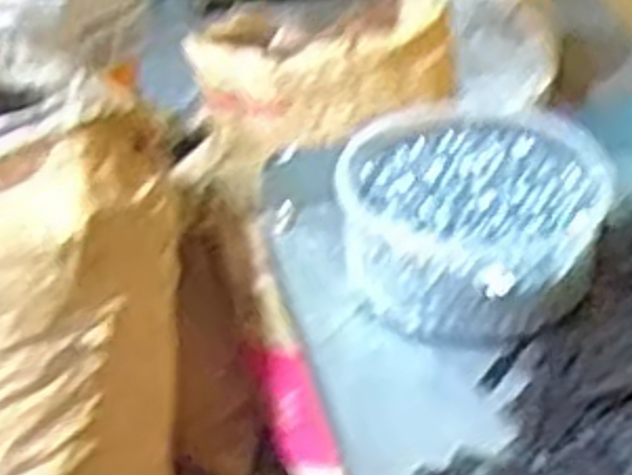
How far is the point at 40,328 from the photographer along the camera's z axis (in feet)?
4.37

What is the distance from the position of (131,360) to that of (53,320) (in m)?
0.10

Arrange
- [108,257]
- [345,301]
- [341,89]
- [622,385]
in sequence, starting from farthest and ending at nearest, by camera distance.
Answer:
[341,89] > [108,257] > [345,301] > [622,385]

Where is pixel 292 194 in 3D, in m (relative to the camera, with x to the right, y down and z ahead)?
(-0.014, -0.027, 0.766)

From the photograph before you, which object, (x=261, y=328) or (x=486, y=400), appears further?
(x=261, y=328)

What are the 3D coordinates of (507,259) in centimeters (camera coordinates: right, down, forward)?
(10.2, 1.2, 64.9)

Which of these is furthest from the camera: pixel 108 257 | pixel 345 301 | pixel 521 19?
pixel 521 19

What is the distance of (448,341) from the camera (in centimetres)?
66.3

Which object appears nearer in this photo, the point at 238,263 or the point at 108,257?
the point at 108,257

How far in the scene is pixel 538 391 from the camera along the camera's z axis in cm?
62.2

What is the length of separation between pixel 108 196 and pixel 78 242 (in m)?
0.06

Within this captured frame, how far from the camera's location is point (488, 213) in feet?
2.23

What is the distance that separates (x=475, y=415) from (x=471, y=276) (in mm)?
76

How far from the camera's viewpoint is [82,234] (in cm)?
130.0

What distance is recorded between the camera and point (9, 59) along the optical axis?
4.998ft

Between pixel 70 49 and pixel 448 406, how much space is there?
1188mm

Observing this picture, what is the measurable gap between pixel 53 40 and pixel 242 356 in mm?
487

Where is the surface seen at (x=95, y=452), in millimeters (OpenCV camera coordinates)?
(-249, 243, 1398)

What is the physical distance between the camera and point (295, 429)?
1.61m

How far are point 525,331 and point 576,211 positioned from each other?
7.4 centimetres

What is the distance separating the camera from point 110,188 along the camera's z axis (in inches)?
51.89

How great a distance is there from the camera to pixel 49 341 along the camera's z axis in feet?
4.39

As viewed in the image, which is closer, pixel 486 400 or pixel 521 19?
pixel 486 400
